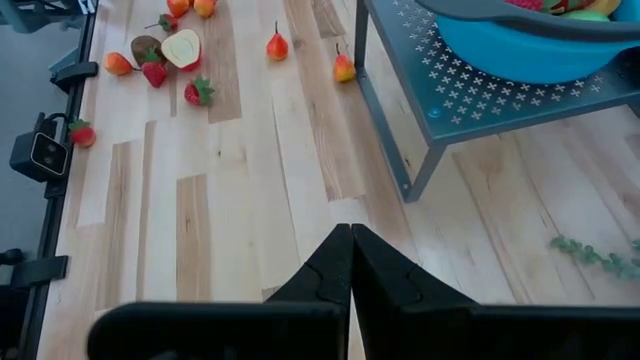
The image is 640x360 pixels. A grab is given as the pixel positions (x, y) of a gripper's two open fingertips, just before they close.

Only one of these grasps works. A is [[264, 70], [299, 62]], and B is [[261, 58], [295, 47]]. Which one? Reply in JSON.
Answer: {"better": "B", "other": "misses"}

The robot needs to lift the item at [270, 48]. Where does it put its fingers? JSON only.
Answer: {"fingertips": [[261, 56], [295, 49]]}

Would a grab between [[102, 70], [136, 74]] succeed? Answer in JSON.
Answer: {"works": true}

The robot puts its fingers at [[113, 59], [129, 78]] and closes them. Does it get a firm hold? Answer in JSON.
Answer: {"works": true}

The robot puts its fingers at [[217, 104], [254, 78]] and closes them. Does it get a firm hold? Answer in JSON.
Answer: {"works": false, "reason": "misses"}

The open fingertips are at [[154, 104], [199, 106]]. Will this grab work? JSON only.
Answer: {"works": false, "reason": "finger_hits_object"}

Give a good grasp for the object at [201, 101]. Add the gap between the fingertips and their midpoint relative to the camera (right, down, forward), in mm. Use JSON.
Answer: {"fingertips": [[182, 115], [220, 79]], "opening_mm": 76, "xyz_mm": [-163, -116, 446]}

